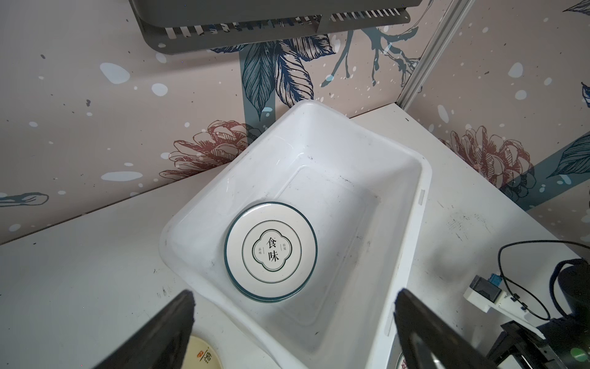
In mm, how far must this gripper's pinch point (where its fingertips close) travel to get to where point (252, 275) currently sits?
319

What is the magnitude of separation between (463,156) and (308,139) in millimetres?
585

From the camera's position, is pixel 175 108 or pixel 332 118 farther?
pixel 332 118

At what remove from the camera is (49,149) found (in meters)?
0.334

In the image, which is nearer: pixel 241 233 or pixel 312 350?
pixel 312 350

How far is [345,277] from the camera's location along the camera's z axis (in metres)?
0.418

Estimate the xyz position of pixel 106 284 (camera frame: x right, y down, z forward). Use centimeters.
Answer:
(-32.9, 17.1, 36.3)

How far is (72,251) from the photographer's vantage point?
38.3 cm

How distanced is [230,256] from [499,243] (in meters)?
0.643

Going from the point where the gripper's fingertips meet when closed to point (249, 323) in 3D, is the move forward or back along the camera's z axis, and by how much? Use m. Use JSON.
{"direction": "forward", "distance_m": 0.144}

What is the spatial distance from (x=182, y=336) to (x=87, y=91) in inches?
15.59

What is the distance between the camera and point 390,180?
49.0cm

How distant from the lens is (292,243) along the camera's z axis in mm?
427

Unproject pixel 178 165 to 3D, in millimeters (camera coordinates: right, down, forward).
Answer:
(-271, -33, 489)

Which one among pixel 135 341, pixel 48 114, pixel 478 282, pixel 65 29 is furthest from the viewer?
pixel 478 282

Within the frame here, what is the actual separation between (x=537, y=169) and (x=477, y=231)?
10.51 inches

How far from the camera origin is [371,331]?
259 mm

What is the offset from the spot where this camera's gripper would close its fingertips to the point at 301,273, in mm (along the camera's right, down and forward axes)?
(16, 116, 303)

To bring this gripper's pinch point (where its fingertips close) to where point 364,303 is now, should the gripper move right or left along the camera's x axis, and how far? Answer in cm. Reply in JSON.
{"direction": "right", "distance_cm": 10.9}

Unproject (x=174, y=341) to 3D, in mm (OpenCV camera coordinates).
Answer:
(-46, 58, 80)

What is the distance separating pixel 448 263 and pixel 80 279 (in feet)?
2.396

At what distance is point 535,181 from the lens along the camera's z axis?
59.0 cm

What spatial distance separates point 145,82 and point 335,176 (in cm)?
44.3

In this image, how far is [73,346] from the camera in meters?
0.314

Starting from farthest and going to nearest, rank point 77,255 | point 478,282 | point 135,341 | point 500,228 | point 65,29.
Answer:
point 500,228 → point 77,255 → point 478,282 → point 65,29 → point 135,341

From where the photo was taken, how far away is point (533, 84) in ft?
1.724

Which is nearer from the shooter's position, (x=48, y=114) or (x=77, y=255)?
(x=48, y=114)
